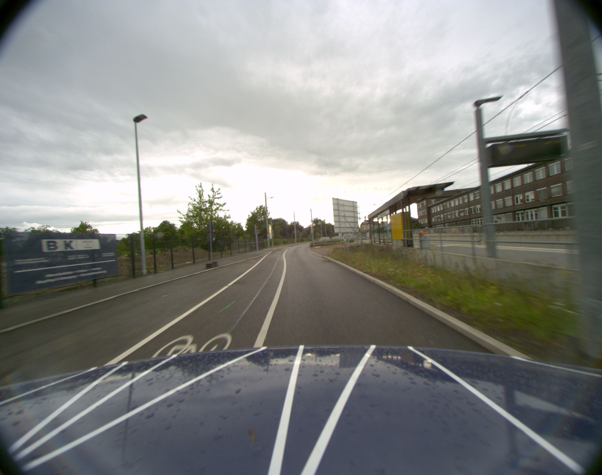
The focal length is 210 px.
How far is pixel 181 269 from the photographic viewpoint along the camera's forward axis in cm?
1337

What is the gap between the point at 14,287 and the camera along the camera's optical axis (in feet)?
19.1

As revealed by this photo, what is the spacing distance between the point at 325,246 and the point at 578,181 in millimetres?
30444

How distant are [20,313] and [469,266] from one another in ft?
40.8

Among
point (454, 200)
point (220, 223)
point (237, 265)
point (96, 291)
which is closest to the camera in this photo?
point (96, 291)

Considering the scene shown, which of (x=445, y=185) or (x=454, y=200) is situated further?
(x=454, y=200)

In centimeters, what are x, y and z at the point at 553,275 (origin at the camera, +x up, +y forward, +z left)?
(-62, 367, -436)

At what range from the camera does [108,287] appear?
8645mm

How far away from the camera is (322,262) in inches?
556

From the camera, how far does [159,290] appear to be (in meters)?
7.94

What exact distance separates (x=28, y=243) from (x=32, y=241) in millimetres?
109

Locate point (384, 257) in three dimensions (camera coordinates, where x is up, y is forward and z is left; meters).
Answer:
(-0.92, 11.28, -4.39)

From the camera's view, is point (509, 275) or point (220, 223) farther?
point (220, 223)

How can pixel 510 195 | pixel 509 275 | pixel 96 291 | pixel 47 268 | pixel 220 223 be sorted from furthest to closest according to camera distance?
pixel 510 195 > pixel 220 223 > pixel 96 291 > pixel 47 268 > pixel 509 275

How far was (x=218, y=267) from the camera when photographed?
13.3 m

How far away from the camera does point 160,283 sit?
360 inches

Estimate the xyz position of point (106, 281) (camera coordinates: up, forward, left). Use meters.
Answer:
(-1.94, 9.73, 9.01)

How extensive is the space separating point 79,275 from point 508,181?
6915 centimetres

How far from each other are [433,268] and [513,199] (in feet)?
190

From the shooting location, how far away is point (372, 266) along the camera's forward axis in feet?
31.1

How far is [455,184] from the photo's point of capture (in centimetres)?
1037

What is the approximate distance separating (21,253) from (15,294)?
1.14 meters

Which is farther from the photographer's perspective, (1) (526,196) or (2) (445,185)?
(1) (526,196)
